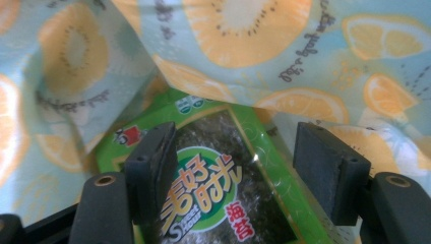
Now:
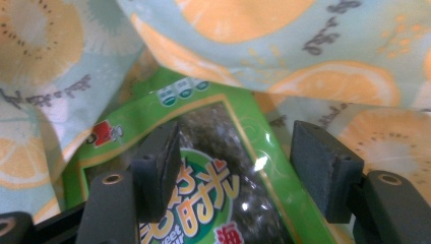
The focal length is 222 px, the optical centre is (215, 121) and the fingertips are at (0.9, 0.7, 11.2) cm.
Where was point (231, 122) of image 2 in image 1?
[234, 126]
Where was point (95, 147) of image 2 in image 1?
[127, 147]
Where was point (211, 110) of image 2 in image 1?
[219, 116]
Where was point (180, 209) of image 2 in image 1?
[197, 193]
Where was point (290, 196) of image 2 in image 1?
[280, 180]
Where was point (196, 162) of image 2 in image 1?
[208, 156]
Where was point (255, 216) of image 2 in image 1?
[254, 195]
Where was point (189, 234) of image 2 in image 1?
[205, 211]
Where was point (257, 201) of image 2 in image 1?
[255, 185]
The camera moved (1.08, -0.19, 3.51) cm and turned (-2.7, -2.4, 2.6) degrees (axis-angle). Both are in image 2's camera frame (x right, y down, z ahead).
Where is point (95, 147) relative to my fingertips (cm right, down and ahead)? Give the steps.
In image 1: (127, 147)
Lens distortion: small
Without the rotation = (127, 147) rotated by (2.7, 2.4, -2.6) degrees = (139, 140)
Parallax in x = 139 - 95 = 44 px
Pixels from centre = 139 - 215 = -76 px
Depth = (focal length * move right - pixels from centre * move ahead) / parallax = (222 * 1.08 - (-76) * 3.51) / 44 = (239.76 - (-266.76)) / 44 = 506.52 / 44 = 11.5 cm
Right of the camera = (x - centre x) * depth / focal length = (95 - 215) * 11.5 / 222 = -6.2 cm
Down from the camera = (y - centre y) * depth / focal length = (147 - 121) * 11.5 / 222 = 1.3 cm
Offset = (right, down, depth) - fingertips = (-6.2, 1.3, 11.5) - (0.9, 0.7, 11.2) = (-7.1, 0.6, 0.3) cm
Between the fingers? no
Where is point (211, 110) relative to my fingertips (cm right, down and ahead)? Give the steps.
In image 1: (219, 116)
Lens distortion: small
Without the rotation = (219, 116) rotated by (2.7, 2.4, -2.6) degrees = (228, 105)
Parallax in x = 228 - 211 = 17 px
Pixels from centre = 228 - 215 = 13 px
Depth = (focal length * move right - pixels from centre * move ahead) / parallax = (222 * 1.08 - 13 * 3.51) / 17 = (239.76 - 45.63) / 17 = 194.13 / 17 = 11.4 cm
Right of the camera = (x - centre x) * depth / focal length = (211 - 215) * 11.4 / 222 = -0.2 cm
Down from the camera = (y - centre y) * depth / focal length = (110 - 121) * 11.4 / 222 = -0.6 cm
Offset = (right, down, depth) - fingertips = (-0.2, -0.6, 11.4) - (0.9, 0.7, 11.2) = (-1.1, -1.3, 0.2) cm
Between the fingers? maybe
